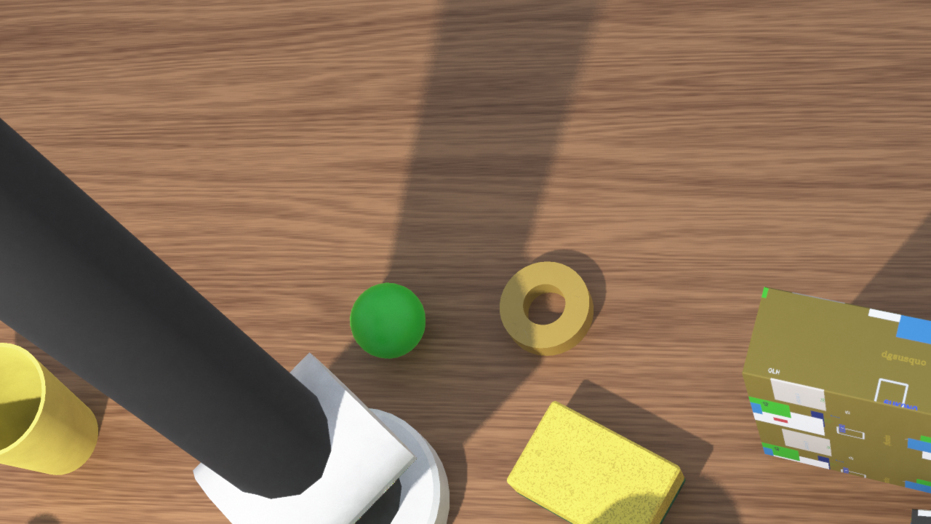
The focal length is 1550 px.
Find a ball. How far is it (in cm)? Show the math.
Position in the image: (388, 320)
Edge pixels: (361, 294), (414, 347)
Size in the image = √((414 − 361)² + (347 − 294)²) = 75 px
Actual size ≈ 5.5 cm
Depth = focal length × actual size / size in the image = 1550 × 5.5 / 75 = 113.7 cm
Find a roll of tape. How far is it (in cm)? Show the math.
Position in the image: (538, 285)
Edge pixels: (522, 269), (571, 348)
Size in the image = √((571 − 522)² + (348 − 269)²) = 93 px
Actual size ≈ 7.1 cm
Depth = focal length × actual size / size in the image = 1550 × 7.1 / 93 = 118.3 cm
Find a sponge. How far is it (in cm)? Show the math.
Position in the image: (593, 473)
Edge pixels: (528, 443), (666, 516)
Size in the image = √((666 − 528)² + (516 − 443)²) = 156 px
Actual size ≈ 10.8 cm
Depth = focal length × actual size / size in the image = 1550 × 10.8 / 156 = 107.3 cm
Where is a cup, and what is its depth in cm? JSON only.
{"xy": [54, 424], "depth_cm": 114.1}
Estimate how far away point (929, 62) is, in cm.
116.3
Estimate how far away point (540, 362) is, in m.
1.154
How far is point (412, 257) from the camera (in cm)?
121.0
